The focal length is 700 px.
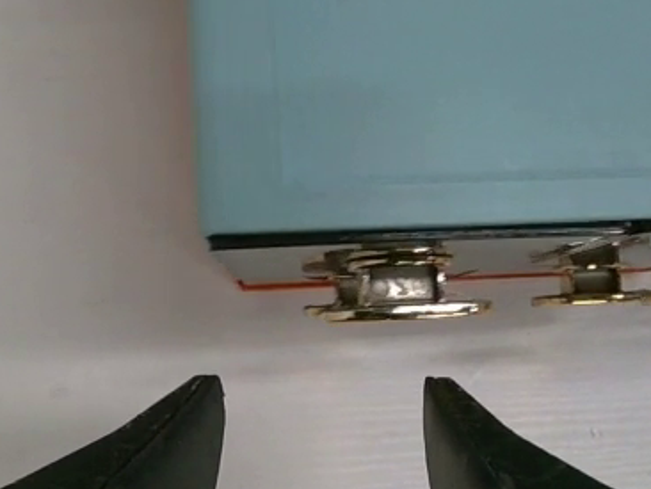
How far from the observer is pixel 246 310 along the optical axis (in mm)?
265

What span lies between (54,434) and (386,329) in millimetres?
131

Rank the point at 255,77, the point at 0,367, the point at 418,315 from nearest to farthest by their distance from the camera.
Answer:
1. the point at 255,77
2. the point at 418,315
3. the point at 0,367

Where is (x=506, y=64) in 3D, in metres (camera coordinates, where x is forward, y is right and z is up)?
(0.132, 0.034, 0.033)

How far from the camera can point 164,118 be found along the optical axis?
0.274 metres

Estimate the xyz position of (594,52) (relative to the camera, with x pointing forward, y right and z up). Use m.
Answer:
(0.134, 0.051, 0.036)

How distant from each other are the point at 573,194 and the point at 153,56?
19.5 cm

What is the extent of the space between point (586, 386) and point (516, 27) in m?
0.181

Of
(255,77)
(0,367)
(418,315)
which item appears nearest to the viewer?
(255,77)

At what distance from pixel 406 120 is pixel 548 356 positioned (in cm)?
17.3

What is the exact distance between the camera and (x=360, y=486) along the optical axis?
0.259 meters

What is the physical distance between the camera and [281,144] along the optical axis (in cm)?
12.5

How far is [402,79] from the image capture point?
12.9 centimetres

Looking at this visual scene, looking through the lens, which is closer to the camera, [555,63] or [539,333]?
[555,63]

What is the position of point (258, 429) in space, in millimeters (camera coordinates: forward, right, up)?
(259, -25, -70)

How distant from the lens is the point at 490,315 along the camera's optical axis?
27.1 centimetres

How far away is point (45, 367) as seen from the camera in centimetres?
25.8

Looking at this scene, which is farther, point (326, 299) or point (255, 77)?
point (326, 299)

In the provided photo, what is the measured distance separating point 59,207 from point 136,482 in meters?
0.197

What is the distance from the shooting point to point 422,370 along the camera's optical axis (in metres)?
0.266

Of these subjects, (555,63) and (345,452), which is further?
(345,452)

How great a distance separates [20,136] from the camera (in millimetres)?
269

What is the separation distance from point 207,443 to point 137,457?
0.042 m
